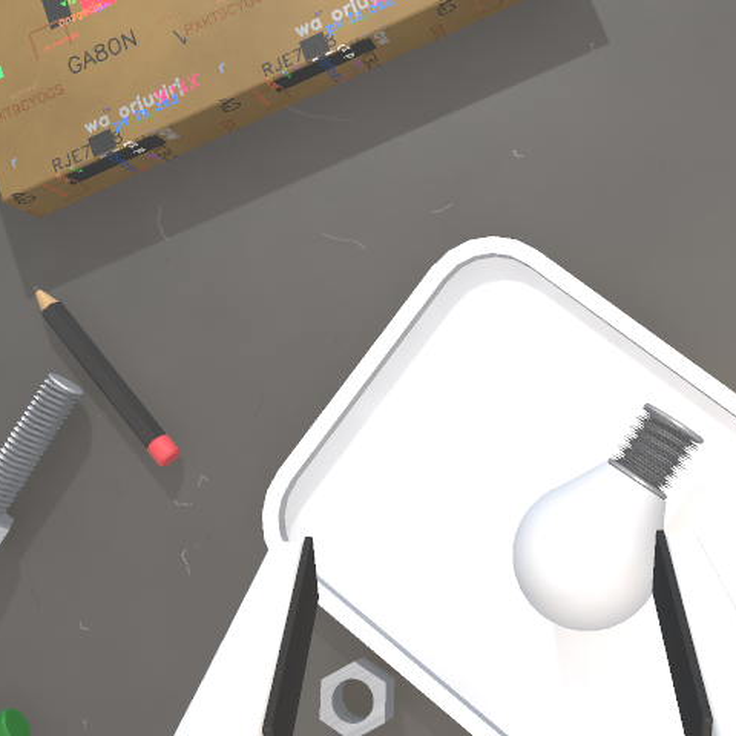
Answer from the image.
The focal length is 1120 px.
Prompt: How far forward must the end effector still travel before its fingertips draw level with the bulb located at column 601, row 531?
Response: About 166 mm.

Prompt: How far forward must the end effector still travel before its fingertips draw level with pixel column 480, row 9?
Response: About 329 mm.

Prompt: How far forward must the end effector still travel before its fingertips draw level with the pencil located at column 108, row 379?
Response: About 269 mm.

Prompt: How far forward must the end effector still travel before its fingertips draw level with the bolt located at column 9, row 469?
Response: About 246 mm.

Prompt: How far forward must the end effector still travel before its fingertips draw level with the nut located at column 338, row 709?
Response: About 180 mm.

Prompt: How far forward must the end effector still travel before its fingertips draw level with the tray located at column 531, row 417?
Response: About 236 mm.

